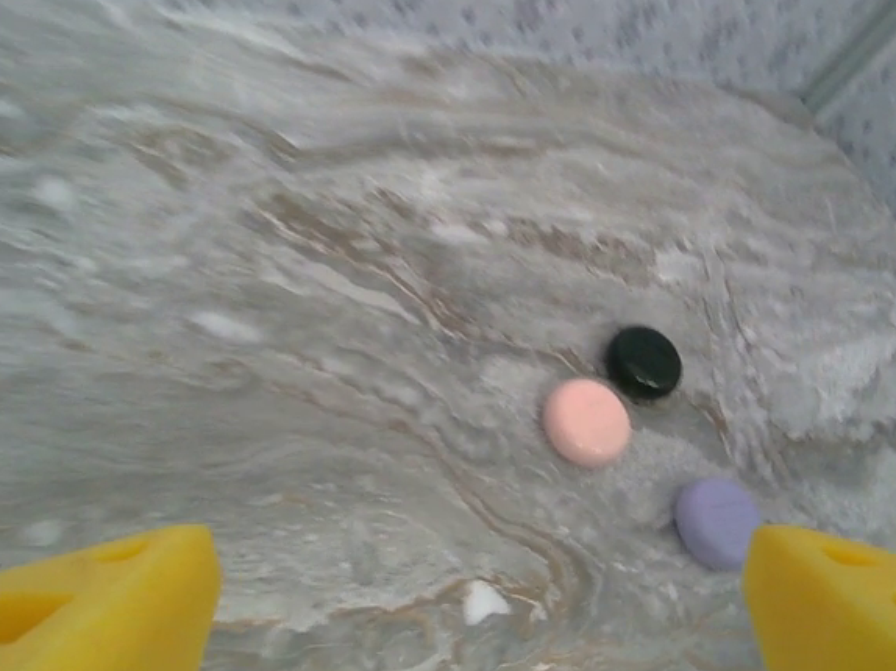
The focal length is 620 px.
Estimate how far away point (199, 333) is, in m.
0.295
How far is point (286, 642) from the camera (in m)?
0.240
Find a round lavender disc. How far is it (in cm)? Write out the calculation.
Location: (718, 517)
Opposite edges: (698, 561), (730, 481)
Size in the image = sqrt((730 - 698)**2 + (561 - 481)**2) = 86 px
Physical size ~ 4.8 cm
Depth = focal length * physical size / size in the image = 620 * 4.8 / 86 = 34.6 cm
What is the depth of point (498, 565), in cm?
28.7
